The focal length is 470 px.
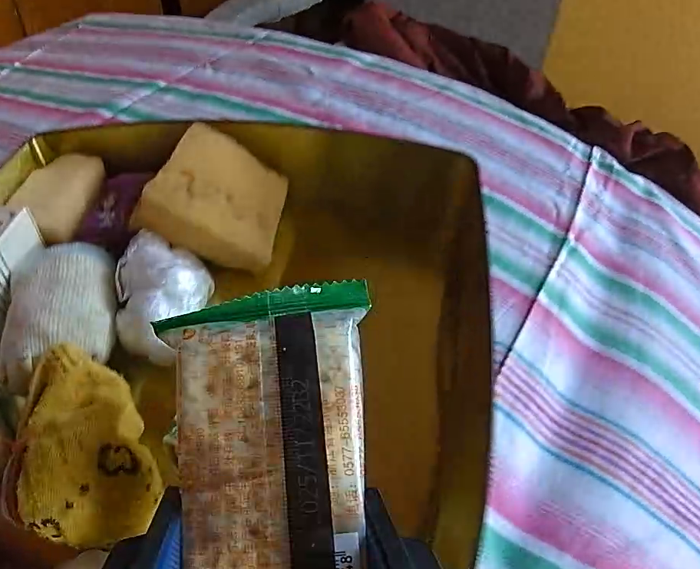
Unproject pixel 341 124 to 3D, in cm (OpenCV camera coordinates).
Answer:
(-0.3, -11.9, 33.7)

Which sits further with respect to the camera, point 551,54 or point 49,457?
point 551,54

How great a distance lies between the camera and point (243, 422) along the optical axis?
103mm

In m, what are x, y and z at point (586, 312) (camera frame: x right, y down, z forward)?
(0.138, 0.010, 0.249)

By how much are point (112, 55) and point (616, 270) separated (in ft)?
1.76

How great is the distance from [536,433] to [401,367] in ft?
0.23

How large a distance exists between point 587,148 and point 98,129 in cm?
37.6

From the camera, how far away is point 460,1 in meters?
0.77

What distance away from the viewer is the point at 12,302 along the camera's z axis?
174 mm

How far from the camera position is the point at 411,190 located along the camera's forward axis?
0.25 meters

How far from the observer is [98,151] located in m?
0.26

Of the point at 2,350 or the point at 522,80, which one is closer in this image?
the point at 2,350

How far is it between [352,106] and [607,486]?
1.022 feet

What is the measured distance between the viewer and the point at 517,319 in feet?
0.76

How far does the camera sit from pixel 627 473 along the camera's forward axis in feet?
0.60

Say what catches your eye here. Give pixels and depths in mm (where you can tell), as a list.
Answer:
- gold tin box (466, 268)
- green-edged cracker packet (274, 475): 97 mm

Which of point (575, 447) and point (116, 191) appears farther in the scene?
point (116, 191)

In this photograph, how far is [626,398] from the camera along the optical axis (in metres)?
0.21
